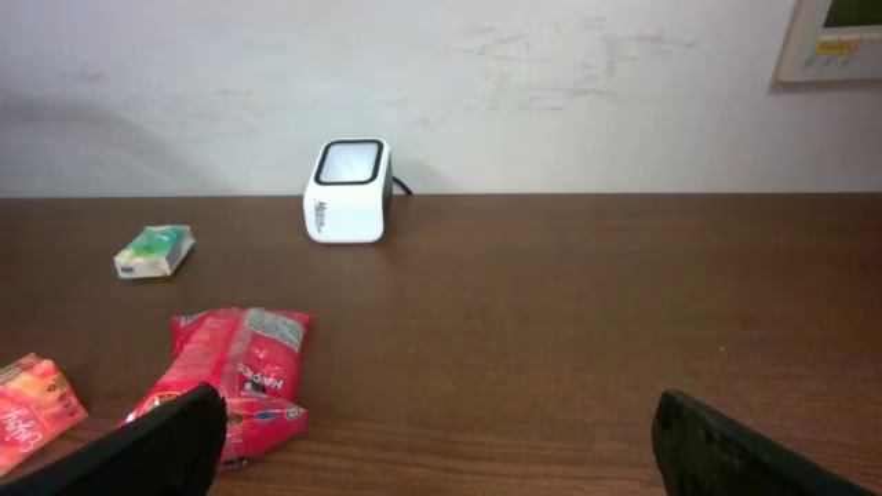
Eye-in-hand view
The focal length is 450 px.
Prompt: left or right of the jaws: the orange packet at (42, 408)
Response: For alignment with the orange packet at (42, 408), the direction of travel is left.

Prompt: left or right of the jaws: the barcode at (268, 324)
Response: For alignment with the barcode at (268, 324), the direction of travel is left.

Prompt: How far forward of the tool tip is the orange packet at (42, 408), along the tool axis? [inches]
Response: In the gripper's forward direction, the gap from the tips to the orange packet at (42, 408) measures 5.6 inches.

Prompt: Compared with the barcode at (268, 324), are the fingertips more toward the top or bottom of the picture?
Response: The fingertips are closer to the bottom edge than the barcode at (268, 324).

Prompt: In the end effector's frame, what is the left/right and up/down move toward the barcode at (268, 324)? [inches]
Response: The alignment correction needed for the barcode at (268, 324) in gripper coordinates is 5.1 inches left and 4.8 inches down.

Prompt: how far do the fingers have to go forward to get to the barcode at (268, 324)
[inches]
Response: Counting only the direction the gripper points, the barcode at (268, 324) is ahead of the jaw tips by 8.2 inches.

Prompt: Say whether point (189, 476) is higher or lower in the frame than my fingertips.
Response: In the frame, point (189, 476) appears lower than the fingertips.

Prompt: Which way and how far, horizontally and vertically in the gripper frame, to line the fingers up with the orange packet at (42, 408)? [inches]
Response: The alignment correction needed for the orange packet at (42, 408) in the tool frame is 10.0 inches left and 5.6 inches down.

